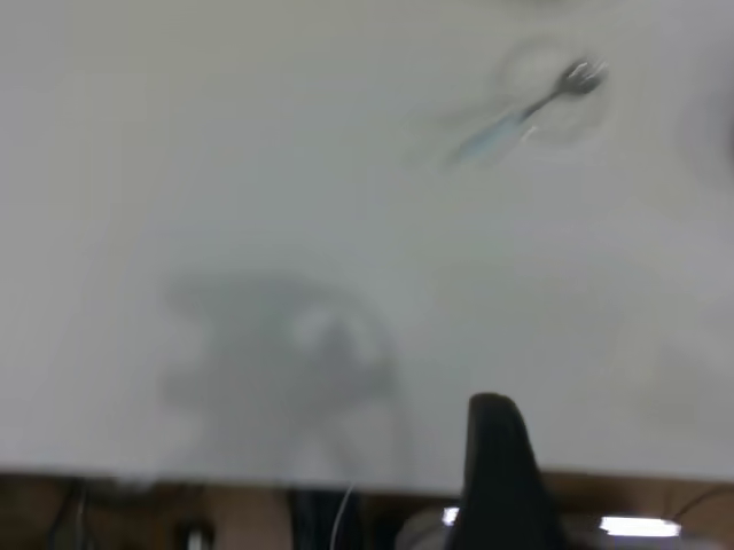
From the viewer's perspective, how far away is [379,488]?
53.3cm

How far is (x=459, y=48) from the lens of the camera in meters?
0.553

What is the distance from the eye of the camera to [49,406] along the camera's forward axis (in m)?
0.514

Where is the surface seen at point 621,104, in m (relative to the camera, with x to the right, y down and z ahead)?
(0.195, -0.142, 0.561)

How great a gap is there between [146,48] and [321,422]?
31.0cm

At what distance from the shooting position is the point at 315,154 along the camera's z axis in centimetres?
53.9

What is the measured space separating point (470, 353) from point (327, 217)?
15.3cm

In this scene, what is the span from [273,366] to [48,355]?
16.1 centimetres

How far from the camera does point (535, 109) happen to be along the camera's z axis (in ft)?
1.822

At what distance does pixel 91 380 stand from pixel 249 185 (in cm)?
18.5

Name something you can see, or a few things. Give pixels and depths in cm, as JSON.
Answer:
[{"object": "spoon", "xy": [522, 112], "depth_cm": 55.4}]

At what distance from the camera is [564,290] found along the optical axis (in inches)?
21.69

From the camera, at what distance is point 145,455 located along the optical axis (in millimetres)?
519

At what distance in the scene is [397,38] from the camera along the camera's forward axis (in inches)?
21.62

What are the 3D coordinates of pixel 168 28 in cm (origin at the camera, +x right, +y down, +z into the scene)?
(-15.5, -19.2, 53.2)
